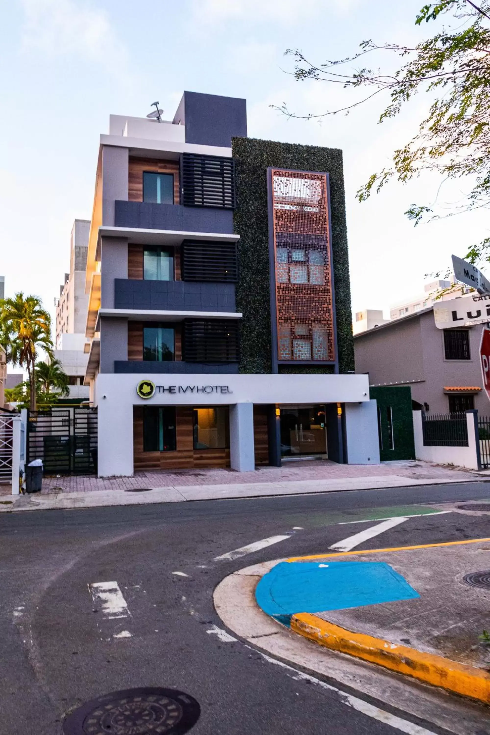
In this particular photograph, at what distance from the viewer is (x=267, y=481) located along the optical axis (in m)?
20.3

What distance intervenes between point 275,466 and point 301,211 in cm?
1205

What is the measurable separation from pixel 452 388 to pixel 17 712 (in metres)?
29.9

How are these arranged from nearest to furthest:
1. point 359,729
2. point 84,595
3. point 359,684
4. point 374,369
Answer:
point 359,729 < point 359,684 < point 84,595 < point 374,369

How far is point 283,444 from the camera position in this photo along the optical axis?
89.5 ft

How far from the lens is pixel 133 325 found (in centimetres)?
2445

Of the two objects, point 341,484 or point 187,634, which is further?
point 341,484

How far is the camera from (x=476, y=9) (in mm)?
6727

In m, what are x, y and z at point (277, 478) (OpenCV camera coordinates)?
(1.26, 4.29, 21.33)

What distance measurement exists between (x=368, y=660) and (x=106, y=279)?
20.9 metres

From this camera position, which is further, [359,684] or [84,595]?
[84,595]

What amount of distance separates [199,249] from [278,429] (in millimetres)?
8867

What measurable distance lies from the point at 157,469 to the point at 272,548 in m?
15.5

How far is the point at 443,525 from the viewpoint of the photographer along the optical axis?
439 inches

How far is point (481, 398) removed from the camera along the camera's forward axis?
104ft

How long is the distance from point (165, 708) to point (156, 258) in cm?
2254

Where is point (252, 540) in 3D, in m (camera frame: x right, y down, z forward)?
(0.15, 3.21, 10.19)

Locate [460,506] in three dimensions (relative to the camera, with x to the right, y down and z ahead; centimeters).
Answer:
(535, 344, 1360)

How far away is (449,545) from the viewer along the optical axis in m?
9.12

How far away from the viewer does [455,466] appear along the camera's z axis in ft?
77.8

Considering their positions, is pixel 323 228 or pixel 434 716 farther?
pixel 323 228

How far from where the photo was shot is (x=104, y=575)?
7.86 metres

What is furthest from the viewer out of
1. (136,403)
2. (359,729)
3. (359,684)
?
(136,403)
